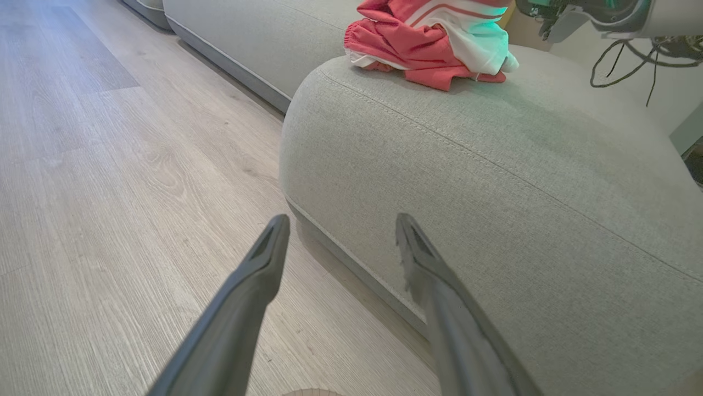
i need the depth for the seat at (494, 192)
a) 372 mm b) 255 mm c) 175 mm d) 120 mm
b
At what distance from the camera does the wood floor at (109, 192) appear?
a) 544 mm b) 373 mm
a
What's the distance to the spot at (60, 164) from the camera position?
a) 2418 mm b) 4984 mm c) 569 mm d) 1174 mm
c
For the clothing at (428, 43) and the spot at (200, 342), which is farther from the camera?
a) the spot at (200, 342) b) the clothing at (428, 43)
b
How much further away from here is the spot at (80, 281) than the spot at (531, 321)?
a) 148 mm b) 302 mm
a
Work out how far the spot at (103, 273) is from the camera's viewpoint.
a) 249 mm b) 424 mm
b
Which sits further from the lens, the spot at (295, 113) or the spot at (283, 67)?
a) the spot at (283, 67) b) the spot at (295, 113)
a
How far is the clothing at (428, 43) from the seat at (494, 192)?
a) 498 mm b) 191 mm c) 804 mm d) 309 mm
b
